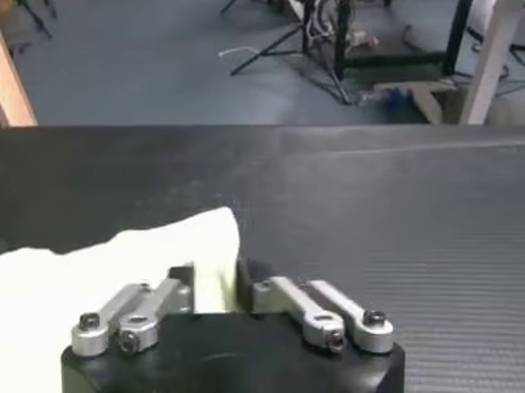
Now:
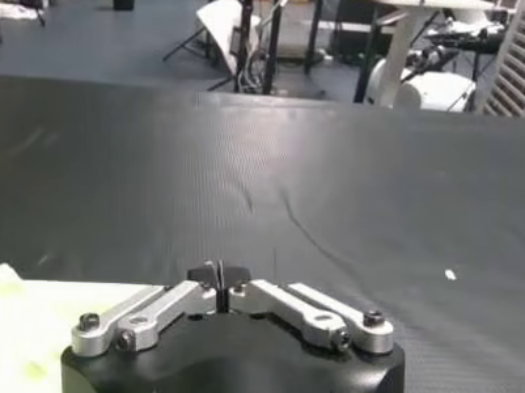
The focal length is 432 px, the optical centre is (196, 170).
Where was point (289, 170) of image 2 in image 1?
[431, 339]
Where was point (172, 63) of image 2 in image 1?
[231, 15]
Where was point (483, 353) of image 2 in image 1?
out of view
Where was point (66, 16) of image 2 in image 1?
out of view
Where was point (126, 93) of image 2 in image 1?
[144, 149]
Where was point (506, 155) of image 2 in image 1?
out of view
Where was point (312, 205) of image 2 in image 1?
out of view
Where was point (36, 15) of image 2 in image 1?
out of view
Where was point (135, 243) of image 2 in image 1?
out of view
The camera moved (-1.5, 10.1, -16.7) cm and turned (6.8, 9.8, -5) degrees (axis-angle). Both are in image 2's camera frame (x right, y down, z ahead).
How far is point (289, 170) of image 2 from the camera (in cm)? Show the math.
Match in image 1: (431, 339)
Lens distortion: small
Corrected for the turn = (431, 339) rotated by (-6.8, -9.8, 5) degrees = (336, 403)
Shift in y = 403 - 170 = 233 px
Pixels from centre = 403 - 170 = 233 px
Depth = (focal length * move down - pixels from centre * move ahead) / shift = (432 * 10.1 - 233 * (-16.7)) / 233 = (4363.2 - (-3891.1)) / 233 = 8254.3 / 233 = 35.4 cm
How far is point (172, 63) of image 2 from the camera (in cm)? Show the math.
Match in image 1: (231, 15)
Lens distortion: small
Corrected for the turn = (231, 15) rotated by (-6.8, -9.8, 5) degrees = (168, 71)
Shift in y = 71 - 63 = 8 px, too small to triangulate
Depth: about 330.2 cm
